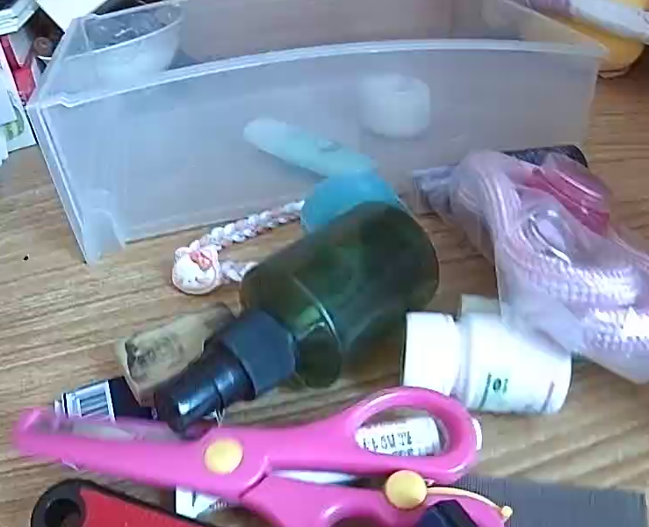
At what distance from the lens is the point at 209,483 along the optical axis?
120 mm

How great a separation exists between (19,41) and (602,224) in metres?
0.34

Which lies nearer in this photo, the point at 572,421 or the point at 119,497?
the point at 119,497

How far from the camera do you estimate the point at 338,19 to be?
13.32 inches

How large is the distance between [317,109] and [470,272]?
0.09m

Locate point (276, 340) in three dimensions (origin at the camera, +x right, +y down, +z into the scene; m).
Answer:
(-0.013, 0.020, 0.142)

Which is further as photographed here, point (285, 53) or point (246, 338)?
point (285, 53)

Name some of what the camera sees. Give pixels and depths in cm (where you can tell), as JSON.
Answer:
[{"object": "white tape roll", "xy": [394, 105], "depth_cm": 21.9}, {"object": "dark green spray bottle", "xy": [325, 307], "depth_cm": 14.5}, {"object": "bagged pink rope", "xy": [580, 263]}, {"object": "pink scissors", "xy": [256, 456], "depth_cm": 12.6}, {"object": "clear plastic bin", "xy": [166, 175]}, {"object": "white bottle", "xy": [482, 364], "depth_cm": 14.4}]

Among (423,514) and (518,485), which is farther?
(518,485)

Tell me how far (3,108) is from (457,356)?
12.58 inches

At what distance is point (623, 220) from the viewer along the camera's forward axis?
244mm

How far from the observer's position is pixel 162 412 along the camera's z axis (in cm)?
13.1

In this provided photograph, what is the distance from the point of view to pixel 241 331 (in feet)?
0.47

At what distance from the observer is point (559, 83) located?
231 mm

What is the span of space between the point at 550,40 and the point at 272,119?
16.9cm

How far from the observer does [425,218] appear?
0.783 feet

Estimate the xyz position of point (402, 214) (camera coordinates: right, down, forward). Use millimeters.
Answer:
(25, -16, 173)

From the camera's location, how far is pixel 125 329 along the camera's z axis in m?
0.19
